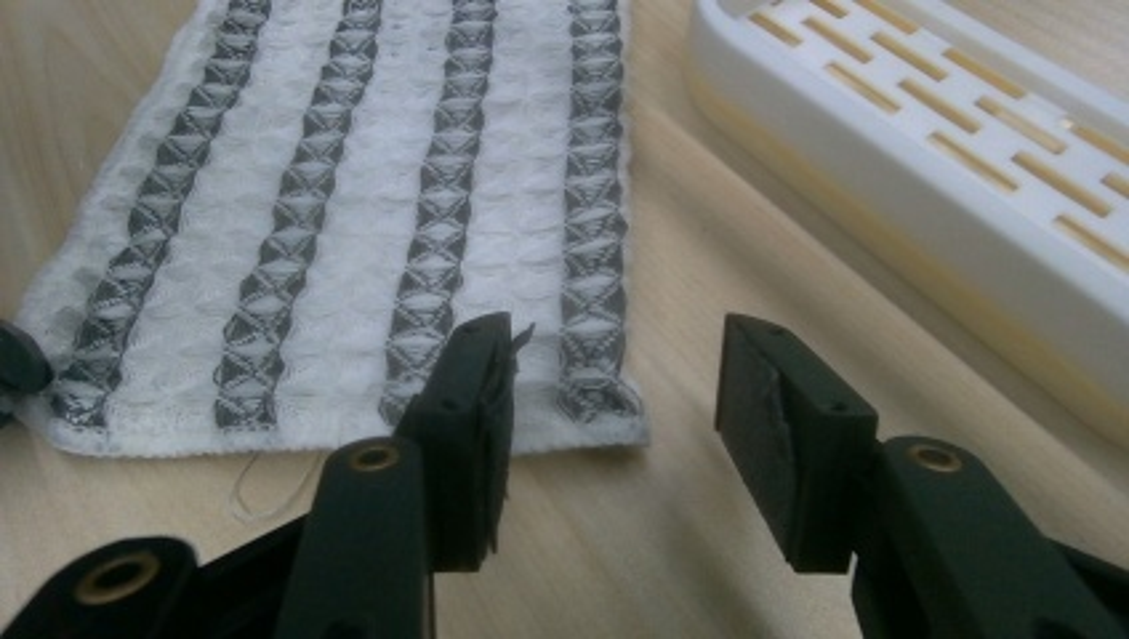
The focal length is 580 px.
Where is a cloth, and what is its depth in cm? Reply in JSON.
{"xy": [358, 193], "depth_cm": 13.8}
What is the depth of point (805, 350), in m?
0.082
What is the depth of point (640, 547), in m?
0.106
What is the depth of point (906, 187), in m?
0.118
